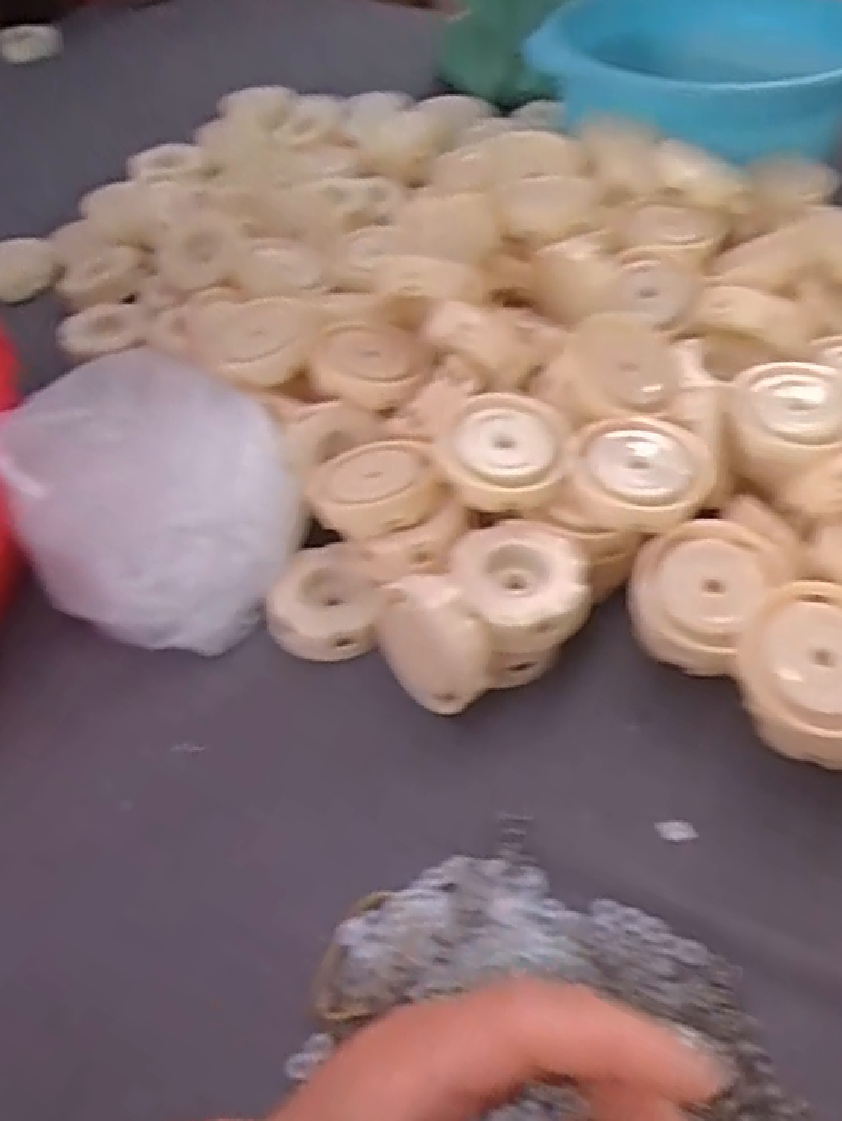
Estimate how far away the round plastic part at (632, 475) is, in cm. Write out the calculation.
Edges: (566, 475), (715, 475)
Real span ≈ 7.5 cm
Span in the image = 715 - 566 = 149 px
Focal length ≈ 850 px
Distance from the camera = focal length · real span / span in the image = 850 · 7.5 / 149 = 42.8 cm
